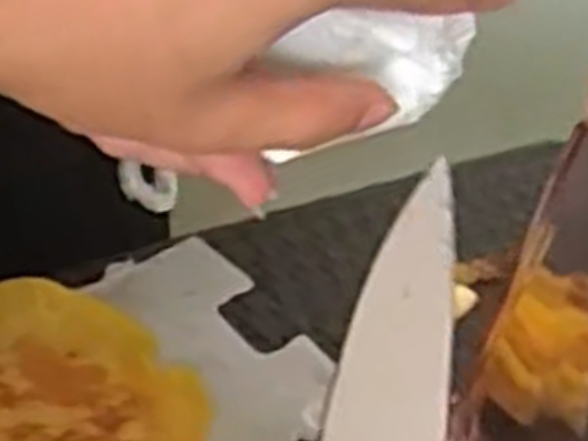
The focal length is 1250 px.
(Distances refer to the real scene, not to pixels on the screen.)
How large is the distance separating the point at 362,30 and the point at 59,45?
0.09 m

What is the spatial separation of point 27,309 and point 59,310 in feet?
0.05

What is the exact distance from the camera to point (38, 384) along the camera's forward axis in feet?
1.71

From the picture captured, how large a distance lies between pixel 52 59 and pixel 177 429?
26.4 cm

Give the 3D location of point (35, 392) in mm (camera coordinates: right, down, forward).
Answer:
(-109, 73, 518)

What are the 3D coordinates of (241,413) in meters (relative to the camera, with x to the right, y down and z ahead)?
(-0.023, 0.082, 0.536)

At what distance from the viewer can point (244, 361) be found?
56.4 centimetres

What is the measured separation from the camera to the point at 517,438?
0.53 m

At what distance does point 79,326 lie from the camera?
22.15 inches

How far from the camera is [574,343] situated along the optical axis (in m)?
0.50

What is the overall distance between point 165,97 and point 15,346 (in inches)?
10.94

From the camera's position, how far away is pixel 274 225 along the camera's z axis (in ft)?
2.23

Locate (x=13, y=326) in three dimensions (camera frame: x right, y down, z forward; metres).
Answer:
(-0.126, 0.048, 0.551)

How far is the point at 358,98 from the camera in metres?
0.33

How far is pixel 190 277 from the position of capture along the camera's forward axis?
600 mm

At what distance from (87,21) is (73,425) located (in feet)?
0.87

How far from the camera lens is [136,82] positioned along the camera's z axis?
28.6 cm
